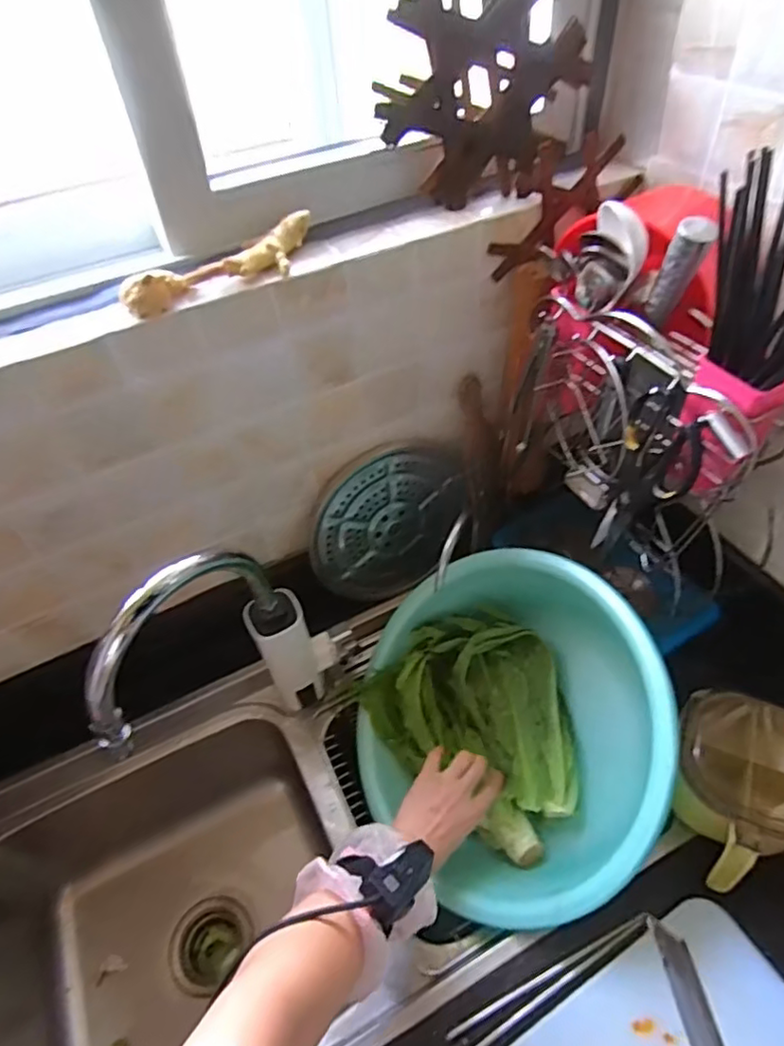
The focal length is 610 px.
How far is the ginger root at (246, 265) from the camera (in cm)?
54.8
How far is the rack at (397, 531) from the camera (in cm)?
80.1
